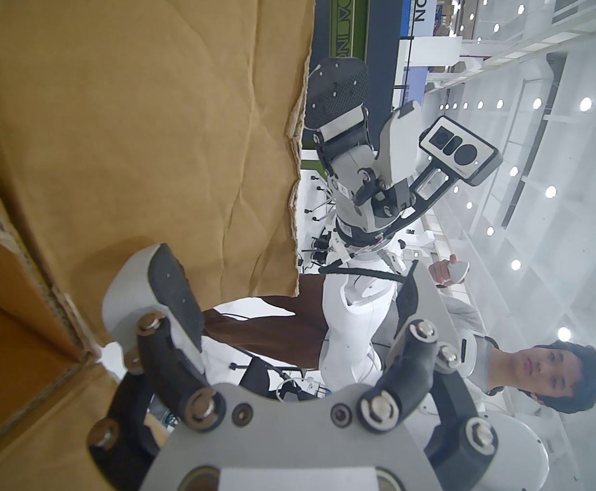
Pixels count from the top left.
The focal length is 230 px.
more distant: pixel 133,420 or pixel 163,147 = pixel 163,147
pixel 196,157 z-depth (m) = 0.111
distance between pixel 163,147 and pixel 415,107 (m) = 0.142
pixel 178,135 depth value (m) = 0.102
pixel 213,134 depth (m) = 0.112
pixel 415,107 farther than pixel 148,234 by (m) = 0.031
